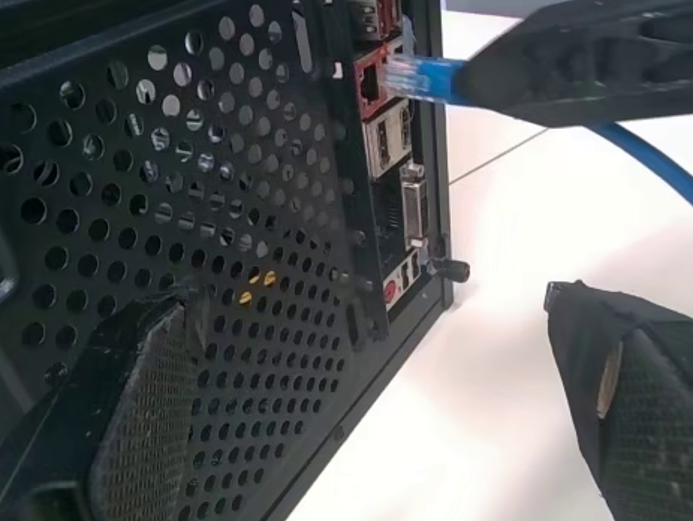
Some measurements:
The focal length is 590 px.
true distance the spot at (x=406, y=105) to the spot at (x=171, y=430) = 6.4in
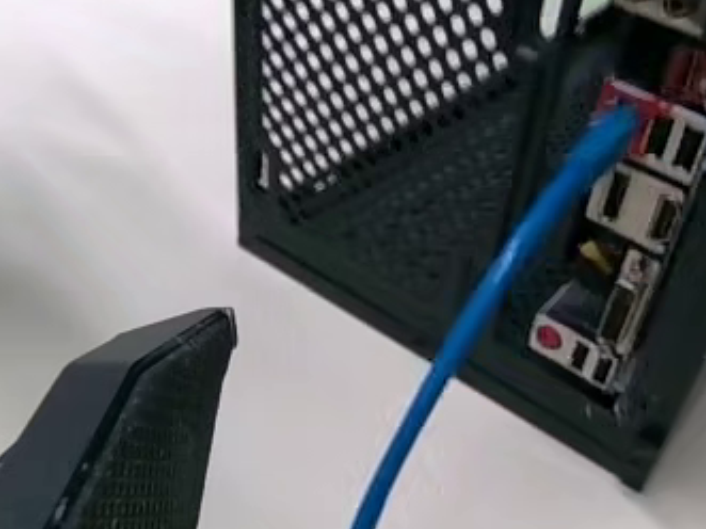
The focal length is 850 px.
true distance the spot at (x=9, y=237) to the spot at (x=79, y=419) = 11.3in
